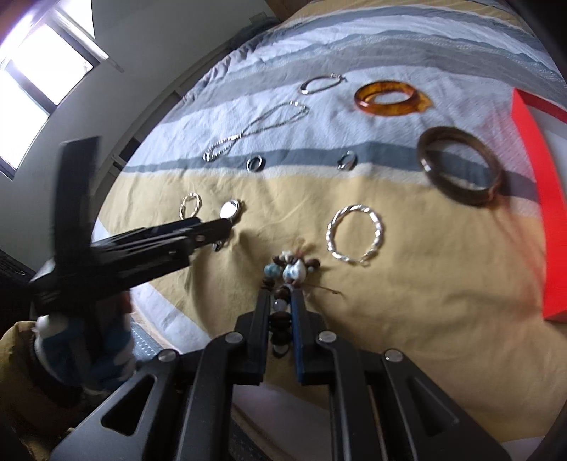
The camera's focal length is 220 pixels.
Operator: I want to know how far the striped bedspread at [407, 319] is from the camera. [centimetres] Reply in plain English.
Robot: From the lens, the striped bedspread at [407, 319] is about 9.9 cm away.
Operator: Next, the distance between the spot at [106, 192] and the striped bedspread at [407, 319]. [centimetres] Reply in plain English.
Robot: distance from the spot at [106, 192] to the striped bedspread at [407, 319] is roughly 147.9 cm
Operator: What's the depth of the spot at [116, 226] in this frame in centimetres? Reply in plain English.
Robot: The distance between the camera and the spot at [116, 226] comes out to 38.3 cm.
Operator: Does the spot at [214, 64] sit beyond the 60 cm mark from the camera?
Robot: yes
